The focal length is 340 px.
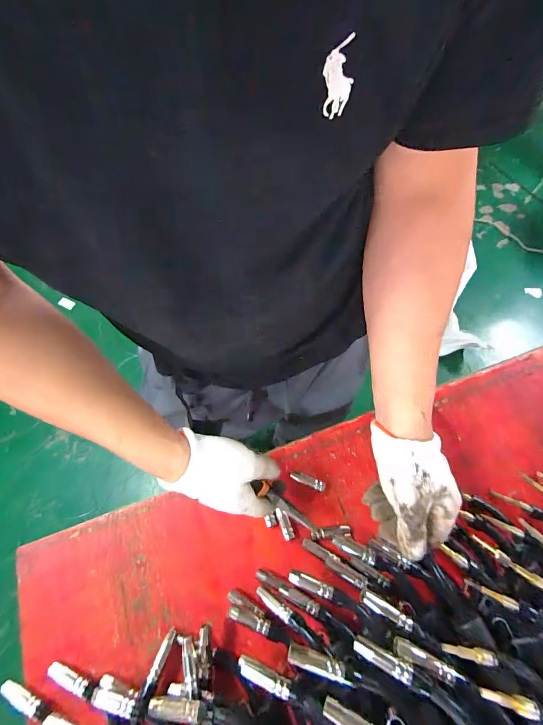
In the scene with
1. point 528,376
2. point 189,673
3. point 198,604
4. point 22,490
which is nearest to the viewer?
point 189,673

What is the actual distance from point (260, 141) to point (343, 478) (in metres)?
0.441

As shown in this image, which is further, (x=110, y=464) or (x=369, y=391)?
(x=110, y=464)

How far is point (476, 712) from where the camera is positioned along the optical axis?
0.290 m

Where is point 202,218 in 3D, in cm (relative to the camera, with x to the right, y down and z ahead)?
(-6.9, -14.3, 33.9)

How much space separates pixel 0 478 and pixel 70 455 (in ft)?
1.033

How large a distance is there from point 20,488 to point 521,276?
2353mm

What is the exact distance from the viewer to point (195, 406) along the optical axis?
517 mm

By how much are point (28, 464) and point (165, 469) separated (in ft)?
4.355

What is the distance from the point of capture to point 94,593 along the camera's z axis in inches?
18.23

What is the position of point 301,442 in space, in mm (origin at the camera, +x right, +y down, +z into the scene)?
(47, 126, 532)

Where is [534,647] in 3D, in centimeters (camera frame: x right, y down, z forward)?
(26.6, 28.7, 34.3)

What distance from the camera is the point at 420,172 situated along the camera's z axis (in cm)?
29.0

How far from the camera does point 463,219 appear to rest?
30.3 cm

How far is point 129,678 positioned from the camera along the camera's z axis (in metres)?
0.428

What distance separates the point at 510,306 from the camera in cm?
164.5

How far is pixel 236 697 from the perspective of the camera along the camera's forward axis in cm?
39.8

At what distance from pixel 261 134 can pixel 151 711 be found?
0.578m

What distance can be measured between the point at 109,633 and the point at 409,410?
47.4 centimetres

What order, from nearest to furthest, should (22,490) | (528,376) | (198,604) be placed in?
1. (198,604)
2. (528,376)
3. (22,490)

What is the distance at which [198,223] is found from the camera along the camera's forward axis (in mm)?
341

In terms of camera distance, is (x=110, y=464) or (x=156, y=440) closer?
(x=156, y=440)
